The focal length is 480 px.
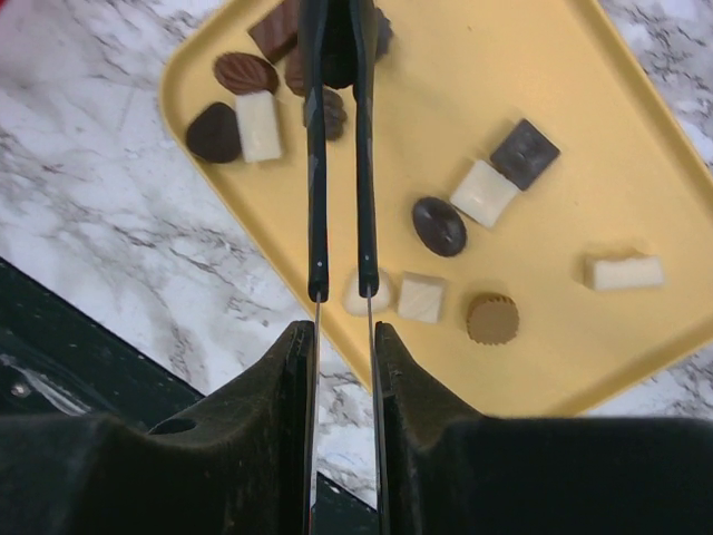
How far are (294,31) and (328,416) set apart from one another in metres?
0.233

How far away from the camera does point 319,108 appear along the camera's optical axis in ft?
0.514

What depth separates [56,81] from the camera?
0.301 meters

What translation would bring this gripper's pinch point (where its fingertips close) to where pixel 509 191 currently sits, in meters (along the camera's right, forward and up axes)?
(0.084, 0.106, 0.060)

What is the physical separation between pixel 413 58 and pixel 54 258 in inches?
10.50

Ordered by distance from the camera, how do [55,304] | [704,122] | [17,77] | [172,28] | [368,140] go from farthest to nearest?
[55,304] → [17,77] → [172,28] → [704,122] → [368,140]

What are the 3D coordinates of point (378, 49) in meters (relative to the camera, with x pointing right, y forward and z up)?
(0.011, 0.251, 0.113)

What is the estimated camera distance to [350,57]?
169mm

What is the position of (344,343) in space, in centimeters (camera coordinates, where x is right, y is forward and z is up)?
(-0.7, 30.1, -4.7)

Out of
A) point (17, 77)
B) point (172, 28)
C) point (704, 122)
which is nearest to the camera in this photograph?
point (704, 122)

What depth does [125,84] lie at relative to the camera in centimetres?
29.5

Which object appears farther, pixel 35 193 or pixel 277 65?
pixel 35 193

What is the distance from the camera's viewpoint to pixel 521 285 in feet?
0.921

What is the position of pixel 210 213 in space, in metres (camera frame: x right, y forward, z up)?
(-0.092, 0.304, 0.034)

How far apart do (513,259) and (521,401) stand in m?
0.090

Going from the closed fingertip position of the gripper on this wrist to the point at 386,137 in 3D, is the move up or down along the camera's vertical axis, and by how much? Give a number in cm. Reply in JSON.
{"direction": "up", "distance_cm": 9.4}

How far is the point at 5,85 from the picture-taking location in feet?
1.005

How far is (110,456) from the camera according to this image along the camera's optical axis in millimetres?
33

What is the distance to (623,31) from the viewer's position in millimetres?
249

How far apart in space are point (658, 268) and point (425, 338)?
5.22 inches

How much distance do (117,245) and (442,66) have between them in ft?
0.760

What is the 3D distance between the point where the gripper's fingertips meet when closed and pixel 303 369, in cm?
4.7

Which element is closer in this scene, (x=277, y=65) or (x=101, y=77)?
(x=277, y=65)

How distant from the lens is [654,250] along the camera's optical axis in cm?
26.5

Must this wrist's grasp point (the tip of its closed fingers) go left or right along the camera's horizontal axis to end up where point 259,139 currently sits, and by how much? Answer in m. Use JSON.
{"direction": "left", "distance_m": 0.051}

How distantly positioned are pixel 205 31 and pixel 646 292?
28.9 cm

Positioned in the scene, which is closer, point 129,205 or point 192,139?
point 192,139
